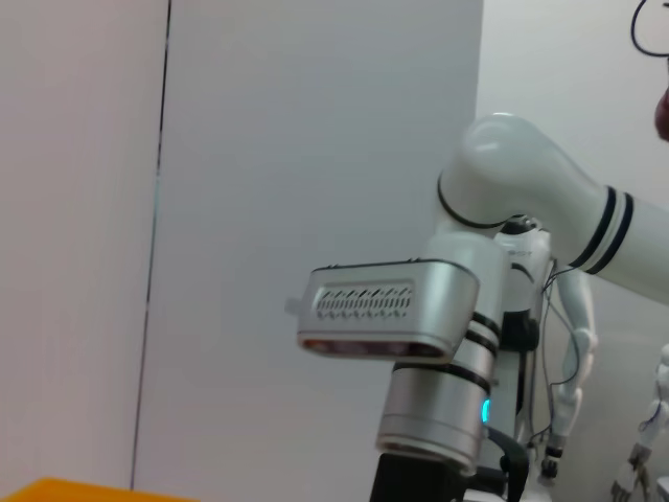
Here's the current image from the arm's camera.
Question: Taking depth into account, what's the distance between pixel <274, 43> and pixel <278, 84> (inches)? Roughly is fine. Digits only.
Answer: 2

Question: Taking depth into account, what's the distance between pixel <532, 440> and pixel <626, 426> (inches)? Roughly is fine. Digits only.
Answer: 26

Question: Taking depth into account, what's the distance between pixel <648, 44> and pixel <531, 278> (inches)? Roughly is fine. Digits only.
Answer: 44

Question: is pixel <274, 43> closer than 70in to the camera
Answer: yes

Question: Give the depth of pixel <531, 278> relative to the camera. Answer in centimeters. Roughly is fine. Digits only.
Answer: 227

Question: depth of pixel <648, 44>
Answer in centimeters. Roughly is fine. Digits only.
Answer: 255

